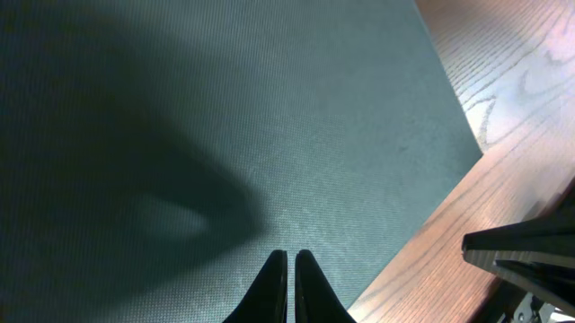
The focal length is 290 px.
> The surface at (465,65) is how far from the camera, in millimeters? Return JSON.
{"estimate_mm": 300}
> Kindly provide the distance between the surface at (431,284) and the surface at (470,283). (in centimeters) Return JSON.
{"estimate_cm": 7}
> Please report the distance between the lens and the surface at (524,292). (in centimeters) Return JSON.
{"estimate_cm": 34}
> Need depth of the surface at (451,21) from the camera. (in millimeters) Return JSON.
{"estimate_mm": 285}
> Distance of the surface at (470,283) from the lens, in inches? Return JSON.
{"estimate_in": 13}
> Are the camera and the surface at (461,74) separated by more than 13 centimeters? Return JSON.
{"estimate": true}
